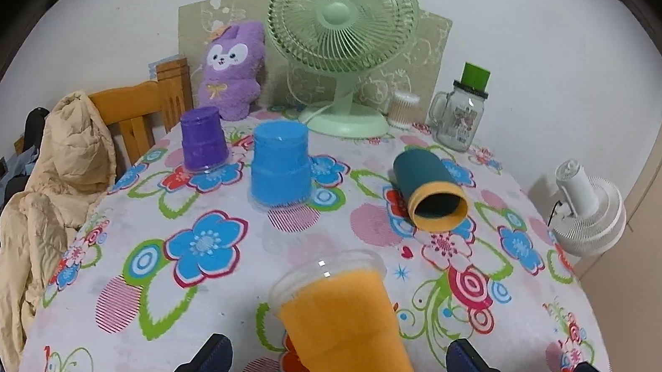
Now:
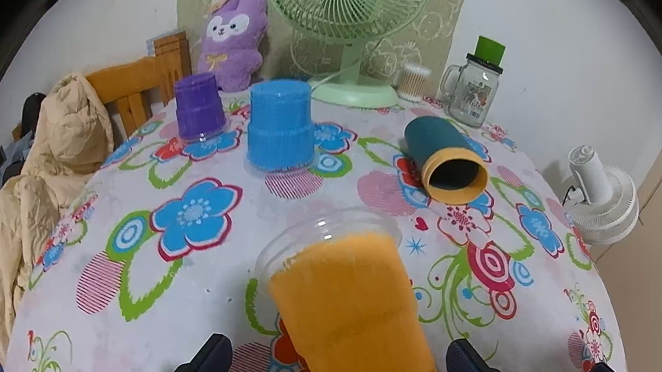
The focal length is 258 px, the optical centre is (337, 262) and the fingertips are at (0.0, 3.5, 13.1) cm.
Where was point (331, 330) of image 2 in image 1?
[330, 347]
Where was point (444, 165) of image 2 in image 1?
[428, 198]
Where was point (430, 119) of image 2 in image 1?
[417, 152]
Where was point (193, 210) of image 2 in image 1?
[204, 241]
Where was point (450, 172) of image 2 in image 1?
[434, 204]
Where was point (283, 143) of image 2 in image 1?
[284, 181]
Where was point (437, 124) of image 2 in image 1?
[422, 158]
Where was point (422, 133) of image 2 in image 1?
[409, 167]
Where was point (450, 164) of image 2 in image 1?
[433, 197]
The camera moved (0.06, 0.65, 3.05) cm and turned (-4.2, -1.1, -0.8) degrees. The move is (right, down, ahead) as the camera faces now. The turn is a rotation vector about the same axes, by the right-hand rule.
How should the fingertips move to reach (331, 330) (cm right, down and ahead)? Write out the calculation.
Same point in image 1: (330, 347)
Lens distortion: small
Corrected for the turn = (330, 347) rotated by (4.2, 1.1, 0.8) degrees = (334, 326)
Parallax in y = 326 - 330 = -4 px, too small to triangulate
Estimated depth ~ 9.7 cm
Right of the camera = (x - centre x) * depth / focal length = (331 - 337) * 9.7 / 258 = -0.2 cm
Down from the camera = (y - centre y) * depth / focal length = (330 - 262) * 9.7 / 258 = 2.6 cm
Offset = (right, down, depth) - fingertips = (-0.2, 2.6, 9.7) - (0.0, 3.5, 13.1) = (-0.2, -0.9, -3.4) cm
Between the fingers? maybe
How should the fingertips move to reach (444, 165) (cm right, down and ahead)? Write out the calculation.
Same point in image 1: (428, 198)
Lens distortion: too large to triangulate
Estimated depth ~ 25.7 cm
Right of the camera ~ 12.1 cm
Down from the camera ~ -10.9 cm
Offset = (right, down, depth) - fingertips = (12.1, -10.9, 25.7) - (0.0, 3.5, 13.1) = (12.1, -14.4, 12.6) cm
Between the fingers? no
